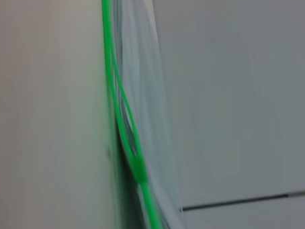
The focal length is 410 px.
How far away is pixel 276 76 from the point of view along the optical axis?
1.601 ft

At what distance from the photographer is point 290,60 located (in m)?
0.49

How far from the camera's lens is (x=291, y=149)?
461 mm

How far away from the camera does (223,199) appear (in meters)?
0.46

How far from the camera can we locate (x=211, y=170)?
476mm

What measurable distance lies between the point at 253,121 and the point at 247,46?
0.318 feet

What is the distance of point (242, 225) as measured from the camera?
1.481 feet

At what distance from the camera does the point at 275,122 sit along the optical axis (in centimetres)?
47.3

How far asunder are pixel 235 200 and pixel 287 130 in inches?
3.90

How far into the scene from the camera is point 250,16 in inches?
20.47

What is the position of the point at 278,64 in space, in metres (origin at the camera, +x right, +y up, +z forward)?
(0.150, 0.059, 0.492)

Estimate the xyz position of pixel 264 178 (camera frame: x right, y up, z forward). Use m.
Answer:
(0.126, -0.072, 0.459)

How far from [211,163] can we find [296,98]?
4.77 inches

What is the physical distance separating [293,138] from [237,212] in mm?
106

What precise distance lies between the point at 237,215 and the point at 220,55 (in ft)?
0.65

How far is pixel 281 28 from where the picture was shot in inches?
19.87

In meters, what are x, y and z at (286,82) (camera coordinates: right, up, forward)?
(0.156, 0.038, 0.483)
